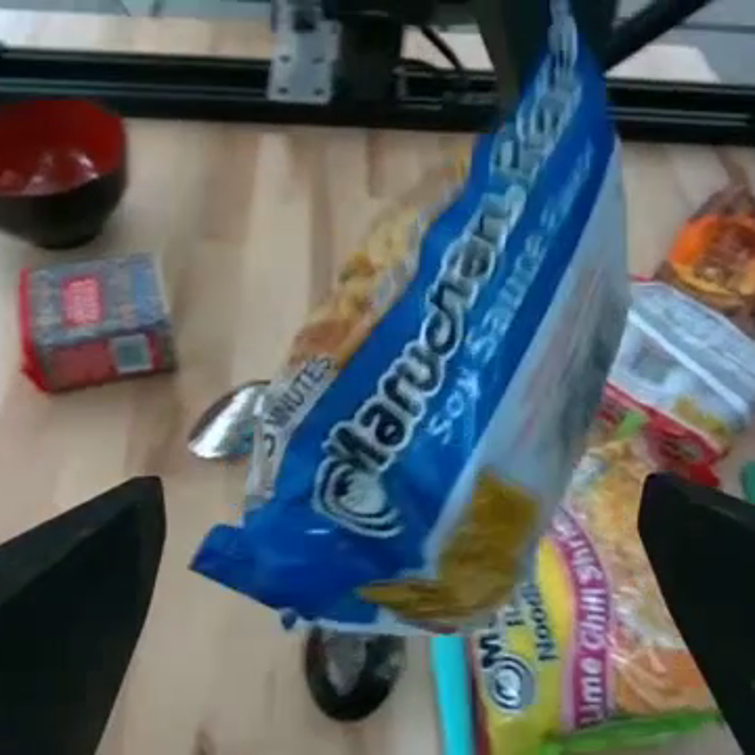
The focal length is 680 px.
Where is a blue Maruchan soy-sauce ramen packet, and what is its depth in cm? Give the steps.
Pixel: (437, 389)
Endpoints: (334, 627), (587, 55)
Apparent size = √((587 − 334)² + (627 − 55)²) = 625 px
Physical size ≈ 9.9 cm
Distance = focal length × physical size ÷ apparent size = 680 × 9.9 ÷ 625 = 10.8 cm
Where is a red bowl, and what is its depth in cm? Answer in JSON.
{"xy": [36, 154], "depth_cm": 47.3}
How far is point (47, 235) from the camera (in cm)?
43.7
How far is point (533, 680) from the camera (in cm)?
28.0
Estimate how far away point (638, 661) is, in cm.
27.7
